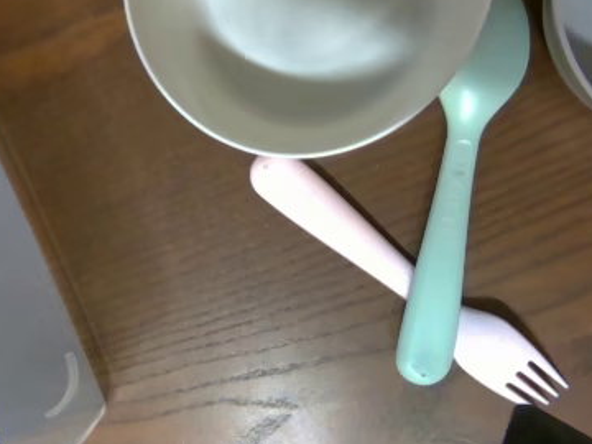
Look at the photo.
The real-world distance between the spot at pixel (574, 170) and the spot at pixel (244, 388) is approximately 0.164 m.
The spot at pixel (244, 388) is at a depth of 0.242 m.
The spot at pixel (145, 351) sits 0.245 m from the camera.
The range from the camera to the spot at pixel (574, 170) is 0.218 m.
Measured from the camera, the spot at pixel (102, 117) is 0.233 m away.
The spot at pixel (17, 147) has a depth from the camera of 0.238 m.
